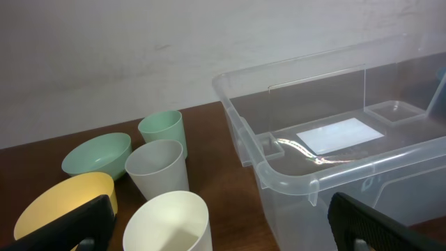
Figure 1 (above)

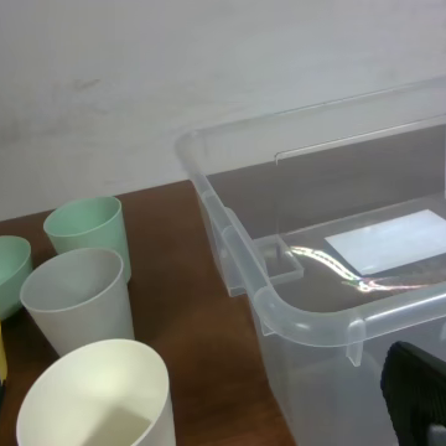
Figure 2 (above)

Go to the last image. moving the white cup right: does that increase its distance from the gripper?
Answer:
no
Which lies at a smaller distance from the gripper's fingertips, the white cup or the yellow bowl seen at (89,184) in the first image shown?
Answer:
the white cup
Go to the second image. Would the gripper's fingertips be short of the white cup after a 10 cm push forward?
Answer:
yes
